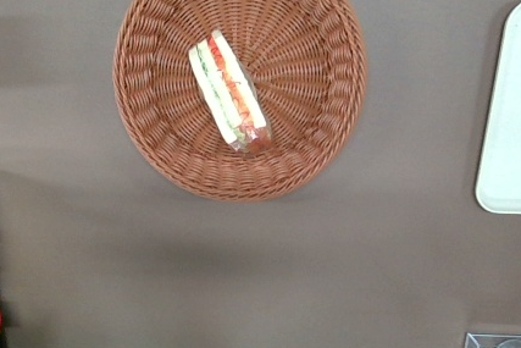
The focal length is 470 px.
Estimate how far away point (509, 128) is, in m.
0.601
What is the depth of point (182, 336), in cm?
71.9
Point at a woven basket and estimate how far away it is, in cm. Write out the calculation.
Position in the image: (287, 20)
Endpoints: (114, 70), (365, 70)
Apparent size = 365 − 114 = 251 px
True size ≈ 29.1 cm
Distance = focal length × true size / apparent size = 470 × 29.1 / 251 = 54.5 cm
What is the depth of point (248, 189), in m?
0.596
